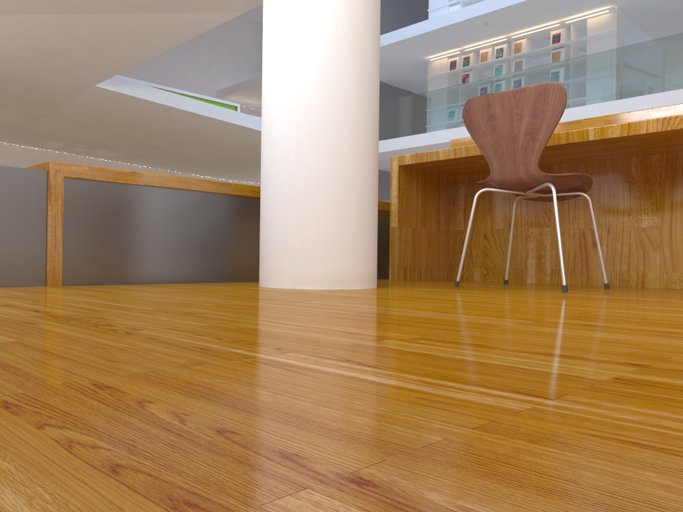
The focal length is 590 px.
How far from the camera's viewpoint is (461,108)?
33.1 ft

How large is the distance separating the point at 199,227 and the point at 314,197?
616 millimetres

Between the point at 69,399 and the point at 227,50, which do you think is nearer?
the point at 69,399

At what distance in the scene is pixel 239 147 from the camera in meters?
11.6

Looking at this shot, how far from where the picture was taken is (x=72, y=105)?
9.29 metres

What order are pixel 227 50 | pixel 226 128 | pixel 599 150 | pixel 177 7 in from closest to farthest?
1. pixel 599 150
2. pixel 177 7
3. pixel 226 128
4. pixel 227 50

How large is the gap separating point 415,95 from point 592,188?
855 centimetres

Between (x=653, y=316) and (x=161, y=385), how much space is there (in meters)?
0.99

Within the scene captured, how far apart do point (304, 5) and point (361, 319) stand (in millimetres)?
1361

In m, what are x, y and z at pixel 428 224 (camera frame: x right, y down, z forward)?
(0.44, -0.16, 3.00)

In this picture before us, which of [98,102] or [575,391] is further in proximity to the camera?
[98,102]

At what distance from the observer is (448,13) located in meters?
10.2

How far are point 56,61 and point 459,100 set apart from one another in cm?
621

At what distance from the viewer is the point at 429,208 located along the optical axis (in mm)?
3008

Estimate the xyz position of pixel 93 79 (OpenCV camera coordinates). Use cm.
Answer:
(-343, -244, 818)

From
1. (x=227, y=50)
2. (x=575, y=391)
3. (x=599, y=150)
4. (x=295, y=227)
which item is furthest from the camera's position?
(x=227, y=50)

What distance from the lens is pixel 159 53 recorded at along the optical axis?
7.36 meters

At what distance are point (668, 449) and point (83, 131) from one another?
11799mm

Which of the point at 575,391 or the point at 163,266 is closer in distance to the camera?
the point at 575,391

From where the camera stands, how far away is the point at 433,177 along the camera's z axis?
3.03 m

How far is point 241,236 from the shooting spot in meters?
2.48

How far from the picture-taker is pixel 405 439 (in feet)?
1.08

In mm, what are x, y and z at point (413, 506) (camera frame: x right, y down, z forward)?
(29, 102, 241)
